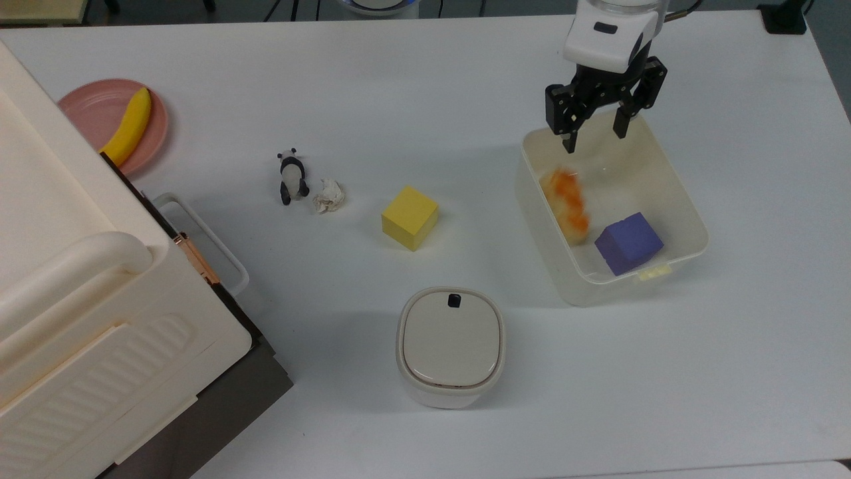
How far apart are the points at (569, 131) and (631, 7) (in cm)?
18.2
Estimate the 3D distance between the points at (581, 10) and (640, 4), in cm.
5.4
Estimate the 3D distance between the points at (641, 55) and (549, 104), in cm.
11.7
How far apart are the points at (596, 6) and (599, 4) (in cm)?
0.4
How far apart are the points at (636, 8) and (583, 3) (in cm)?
5.1
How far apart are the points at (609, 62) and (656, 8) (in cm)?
6.8
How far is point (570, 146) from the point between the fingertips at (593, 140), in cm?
3.9
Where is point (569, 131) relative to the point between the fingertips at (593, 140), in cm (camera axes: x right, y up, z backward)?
-4.2, 0.3, 4.6
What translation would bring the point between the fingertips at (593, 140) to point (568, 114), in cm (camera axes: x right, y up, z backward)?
-4.3, 2.5, 4.2
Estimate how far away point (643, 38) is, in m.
0.578
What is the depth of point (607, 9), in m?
0.572
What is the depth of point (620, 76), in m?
0.636
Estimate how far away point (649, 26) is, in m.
0.574
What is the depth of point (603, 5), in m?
0.572
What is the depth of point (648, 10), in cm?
56.4
